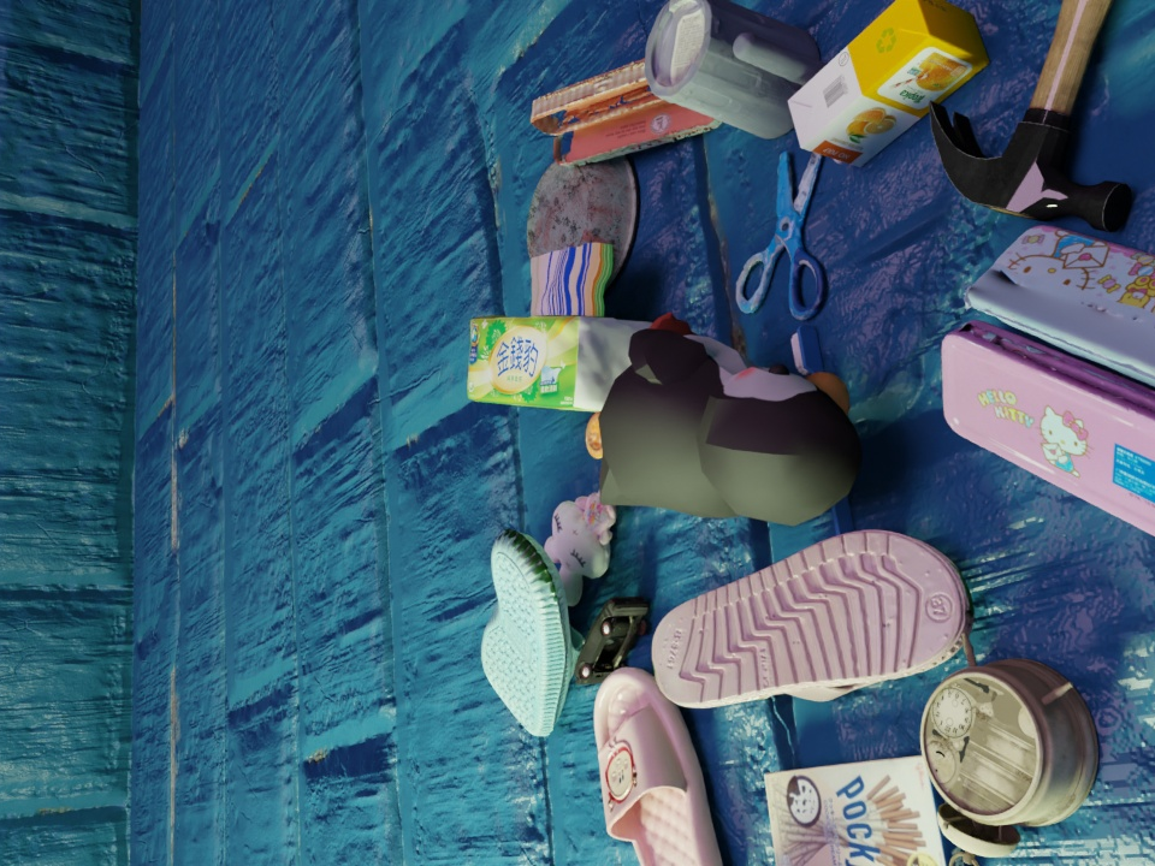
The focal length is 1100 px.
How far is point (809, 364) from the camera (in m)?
0.76
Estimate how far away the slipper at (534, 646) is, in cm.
97.6
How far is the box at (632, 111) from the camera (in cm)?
93.7
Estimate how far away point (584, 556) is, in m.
0.97
